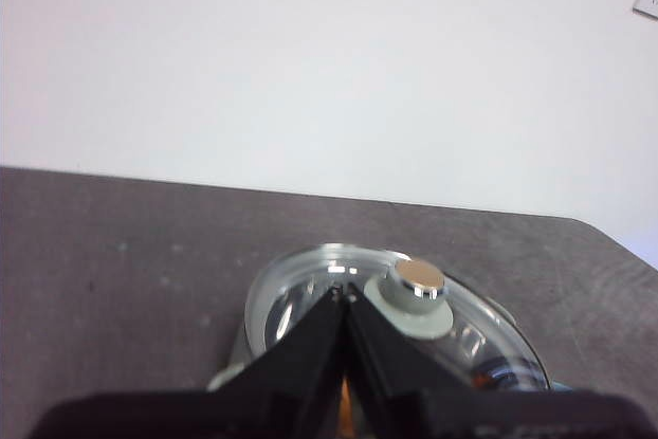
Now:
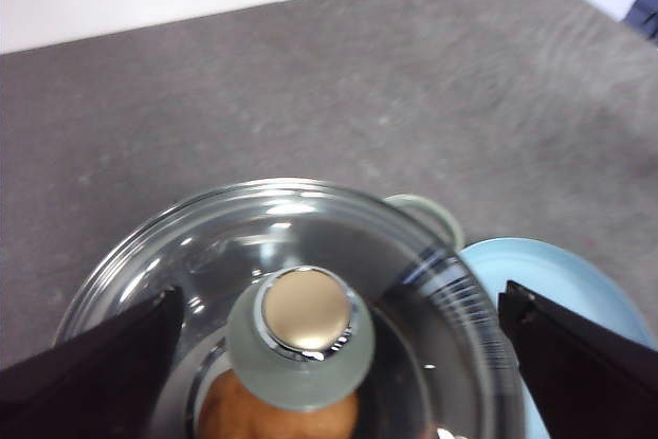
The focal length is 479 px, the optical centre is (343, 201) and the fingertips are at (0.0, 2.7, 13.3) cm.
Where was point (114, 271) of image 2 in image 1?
[279, 273]
